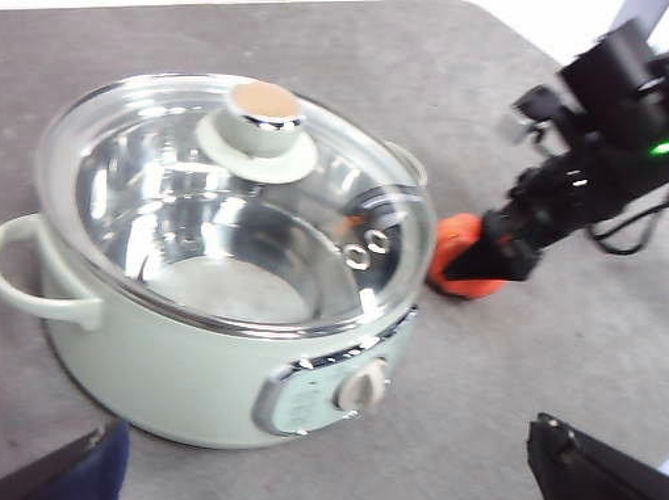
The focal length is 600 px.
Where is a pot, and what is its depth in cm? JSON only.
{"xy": [233, 239], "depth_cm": 49.4}
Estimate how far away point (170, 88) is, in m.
0.42
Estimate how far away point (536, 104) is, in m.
0.43
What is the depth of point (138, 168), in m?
0.41
